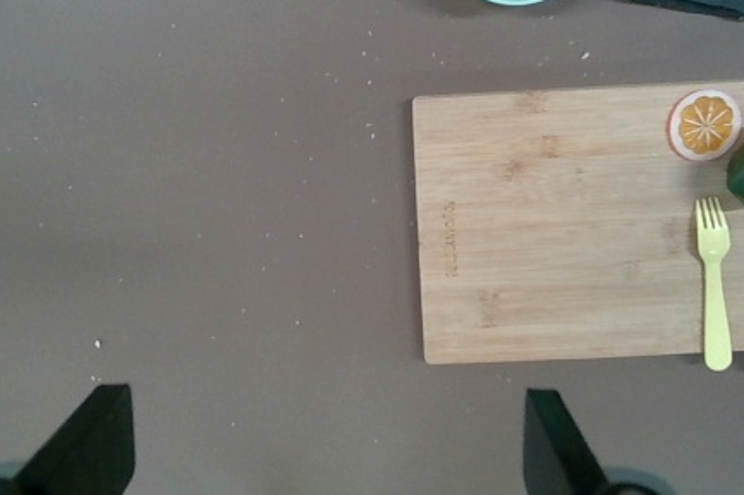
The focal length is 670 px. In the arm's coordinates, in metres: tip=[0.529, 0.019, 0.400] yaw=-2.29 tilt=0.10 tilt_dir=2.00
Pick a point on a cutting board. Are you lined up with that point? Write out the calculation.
Cutting board: pixel (555, 195)
Where the gripper would land: (381, 133)
Gap right in the picture: about 0.144 m
Gap up in the picture: about -0.049 m
Picture right, in the arm's axes = (cos(yaw), sin(yaw)) = (cos(-2.29), sin(-2.29)) = (-0.659, -0.752)
Picture up, in the arm's axes = (-sin(yaw), cos(yaw)) = (0.752, -0.659)
Move = gap right * picture right + gap up * picture up = 0.144 * (-0.659, -0.752) + (-0.049) * (0.752, -0.659) = (-0.132, -0.076) m
Target = tip + move = (0.529, 0.019) + (-0.132, -0.076) = (0.397, -0.057) m
Distance to move = sqrt((-0.132)^2 + (-0.076)^2) = 0.152 m
Lined up (within 0.02 m)? 0.152 >= 0.02, so no
